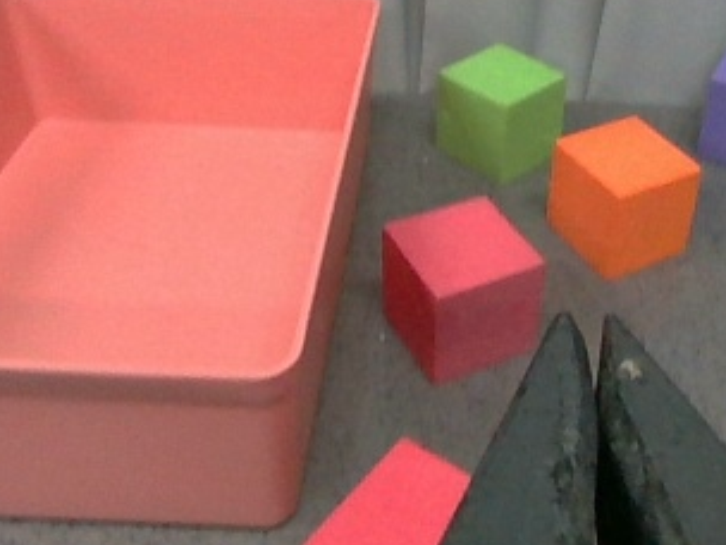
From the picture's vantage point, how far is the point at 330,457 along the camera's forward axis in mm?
447

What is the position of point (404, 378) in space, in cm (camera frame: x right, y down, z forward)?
(2.2, 5.2, 48.3)

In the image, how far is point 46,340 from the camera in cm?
51.4

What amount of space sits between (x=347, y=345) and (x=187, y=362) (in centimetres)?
8.0

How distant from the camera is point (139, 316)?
52.7 cm

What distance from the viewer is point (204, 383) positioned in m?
0.347

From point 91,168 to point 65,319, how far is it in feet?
0.463

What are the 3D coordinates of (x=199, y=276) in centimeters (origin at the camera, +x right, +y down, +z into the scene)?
(-8.9, 0.1, 55.1)

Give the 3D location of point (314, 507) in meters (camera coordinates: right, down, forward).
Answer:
(-0.019, 0.100, 0.426)

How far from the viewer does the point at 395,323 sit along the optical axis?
0.503 metres

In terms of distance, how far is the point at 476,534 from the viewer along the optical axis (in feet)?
0.228

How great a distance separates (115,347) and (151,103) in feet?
0.711

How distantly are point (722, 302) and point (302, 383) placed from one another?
0.866ft

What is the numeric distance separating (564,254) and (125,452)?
0.921 feet

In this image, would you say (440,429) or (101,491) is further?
(440,429)

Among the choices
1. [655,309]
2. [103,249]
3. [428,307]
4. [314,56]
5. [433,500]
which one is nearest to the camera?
[433,500]

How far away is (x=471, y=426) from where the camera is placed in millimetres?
457

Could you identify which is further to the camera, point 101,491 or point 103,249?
point 103,249

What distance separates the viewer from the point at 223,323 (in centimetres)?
51.9

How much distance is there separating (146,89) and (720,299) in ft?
1.301

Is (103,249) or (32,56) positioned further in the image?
(32,56)

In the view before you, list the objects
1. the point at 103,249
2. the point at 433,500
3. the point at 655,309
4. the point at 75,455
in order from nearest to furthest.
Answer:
1. the point at 433,500
2. the point at 75,455
3. the point at 655,309
4. the point at 103,249

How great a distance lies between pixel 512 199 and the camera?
0.603 meters
